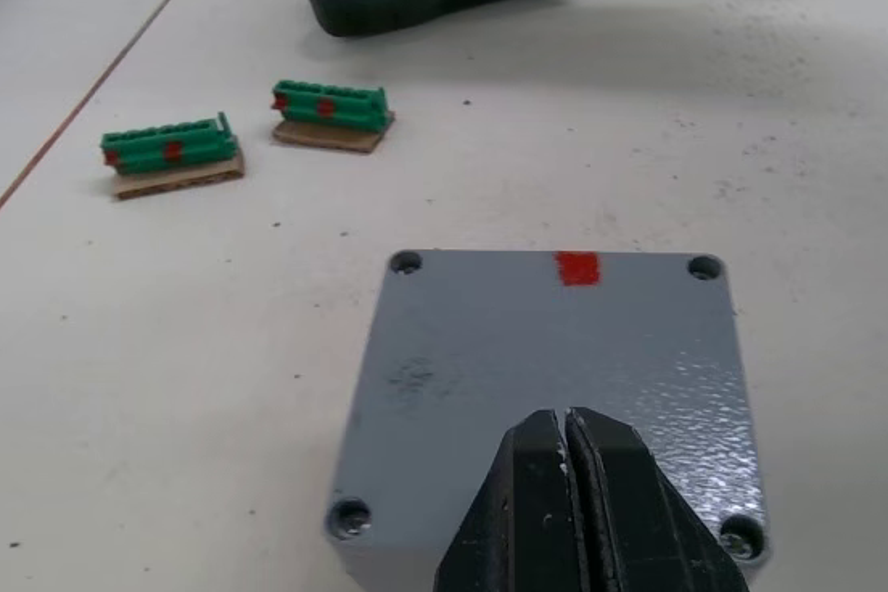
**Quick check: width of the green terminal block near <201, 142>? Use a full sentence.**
To fit around the green terminal block near <201, 142>, the fingers should spread 16mm.

